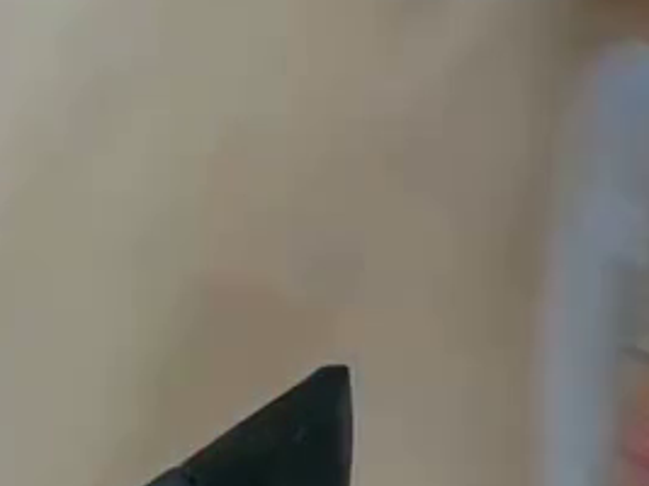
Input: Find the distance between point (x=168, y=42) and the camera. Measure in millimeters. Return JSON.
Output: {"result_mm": 280}
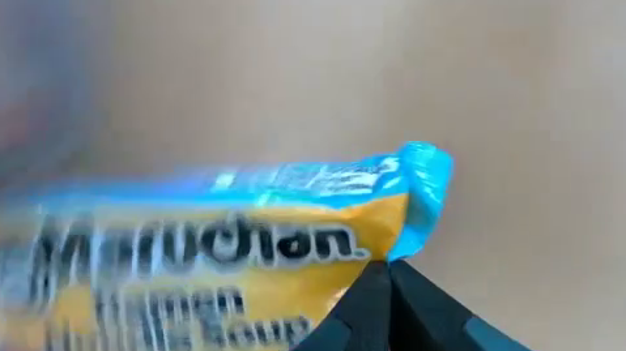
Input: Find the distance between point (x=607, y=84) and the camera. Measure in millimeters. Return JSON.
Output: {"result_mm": 106}
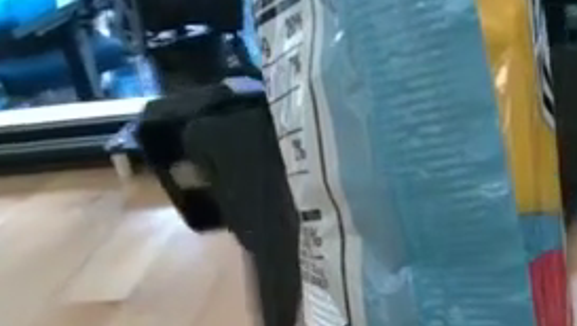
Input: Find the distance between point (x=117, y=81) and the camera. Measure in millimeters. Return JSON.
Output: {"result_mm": 2473}
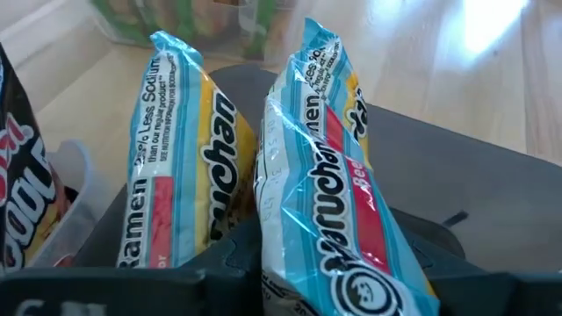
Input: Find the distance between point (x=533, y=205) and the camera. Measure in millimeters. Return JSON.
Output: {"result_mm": 221}
